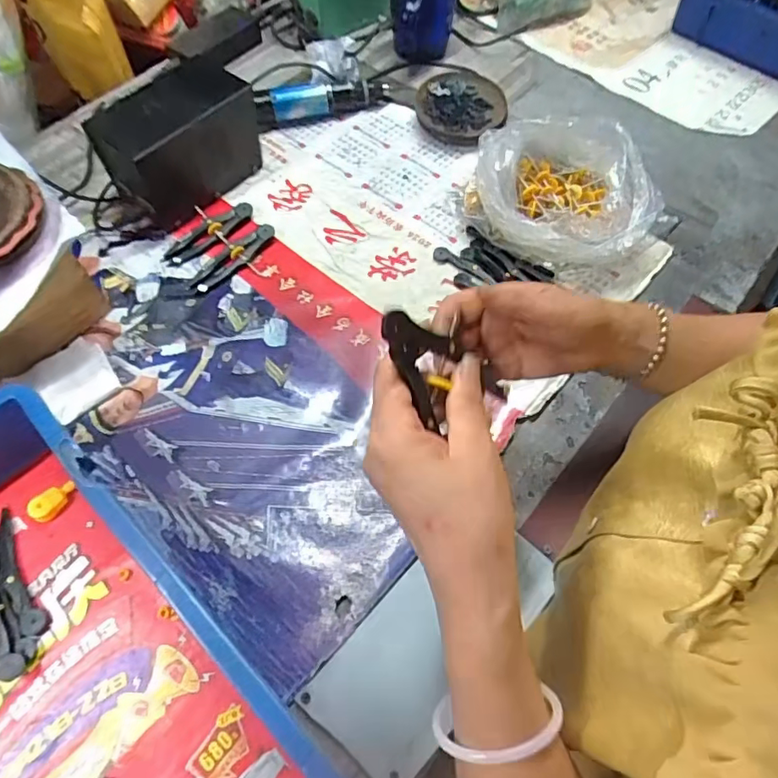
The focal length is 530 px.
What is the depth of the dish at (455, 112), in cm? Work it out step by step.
Endpoints: (414, 107), (507, 107)
True size ≈ 12.5 cm
Size in pixels = 507 − 414 = 93 px
Distance from the camera = focal length × true size ÷ size in pixels = 530 × 12.5 ÷ 93 = 71.2 cm
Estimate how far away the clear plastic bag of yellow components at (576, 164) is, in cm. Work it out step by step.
Endpoints: (463, 203), (664, 203)
True size ≈ 21.8 cm
Size in pixels = 664 − 463 = 201 px
Distance from the camera = focal length × true size ÷ size in pixels = 530 × 21.8 ÷ 201 = 57.5 cm
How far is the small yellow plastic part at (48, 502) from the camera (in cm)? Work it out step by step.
Endpoints: (27, 516), (76, 487)
True size ≈ 4.8 cm
Size in pixels = √((76 − 27)² + (516 − 487)²) = 57 px
Distance from the camera = focal length × true size ÷ size in pixels = 530 × 4.8 ÷ 57 = 44.6 cm
